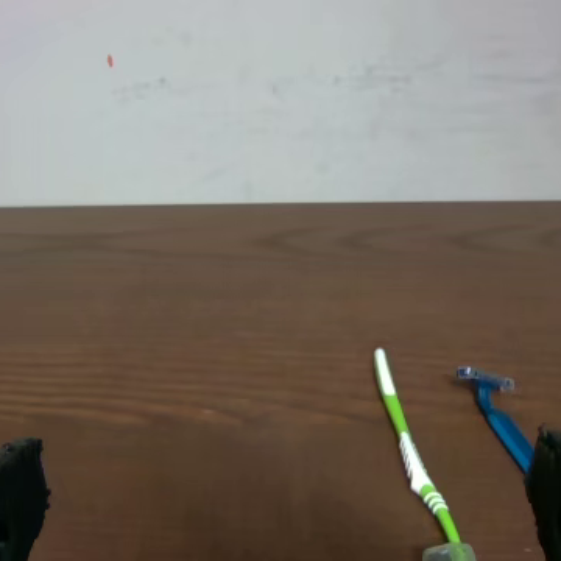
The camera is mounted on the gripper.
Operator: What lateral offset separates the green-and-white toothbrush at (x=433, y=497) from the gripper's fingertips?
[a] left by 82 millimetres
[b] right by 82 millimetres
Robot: [b]
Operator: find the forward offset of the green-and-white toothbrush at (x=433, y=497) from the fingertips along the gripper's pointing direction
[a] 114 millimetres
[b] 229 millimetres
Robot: [a]
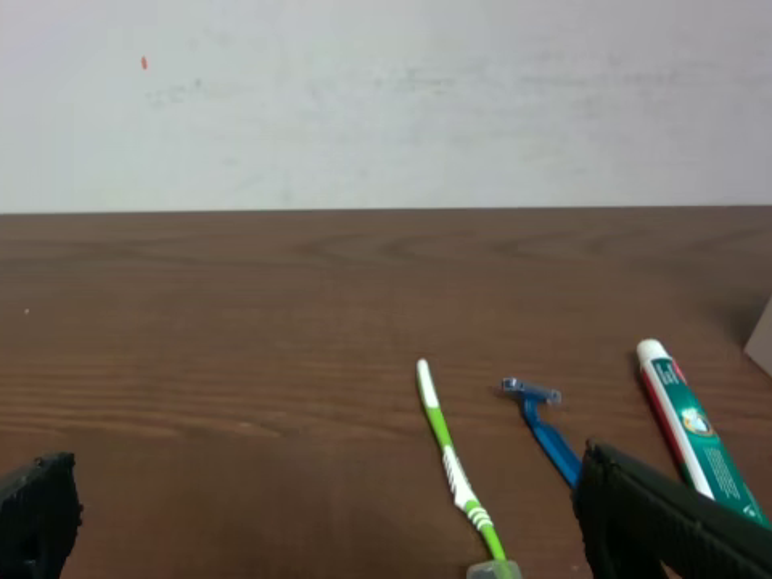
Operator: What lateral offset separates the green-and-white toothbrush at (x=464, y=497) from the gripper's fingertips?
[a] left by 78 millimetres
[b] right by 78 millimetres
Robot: [b]
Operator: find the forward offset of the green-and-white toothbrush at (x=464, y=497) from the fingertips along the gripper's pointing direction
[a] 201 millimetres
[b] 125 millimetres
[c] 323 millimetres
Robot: [b]
